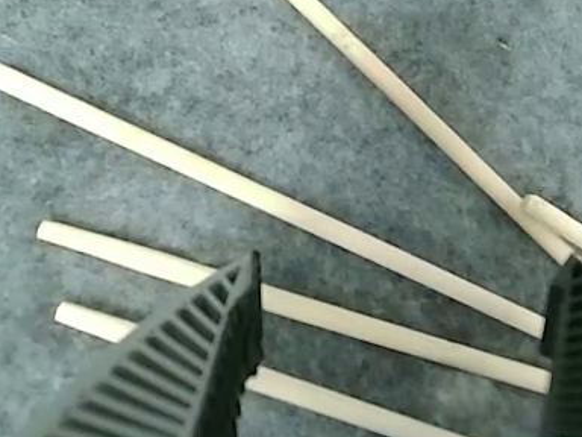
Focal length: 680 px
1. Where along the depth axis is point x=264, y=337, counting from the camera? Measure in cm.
15.5cm.
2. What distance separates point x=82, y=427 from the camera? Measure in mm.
91mm.
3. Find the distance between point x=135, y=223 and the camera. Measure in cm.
15.3cm.
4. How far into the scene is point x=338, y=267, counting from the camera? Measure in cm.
15.7cm.
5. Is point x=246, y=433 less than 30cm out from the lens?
Yep.
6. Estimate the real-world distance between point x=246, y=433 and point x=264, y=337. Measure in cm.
2.0cm.
